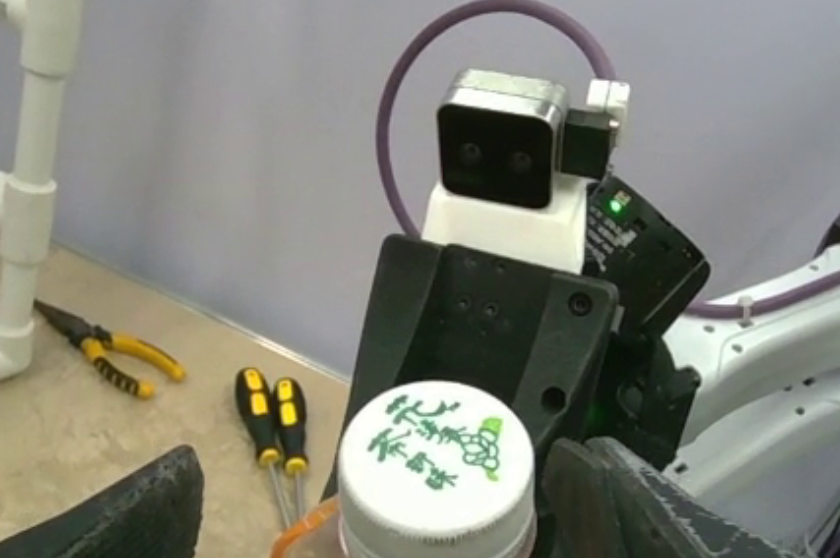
Prompt: What's the distance from the claw tips to the white cap at pixel (437, 445)? Tell me briefly.
Response: Estimated at 21 mm.

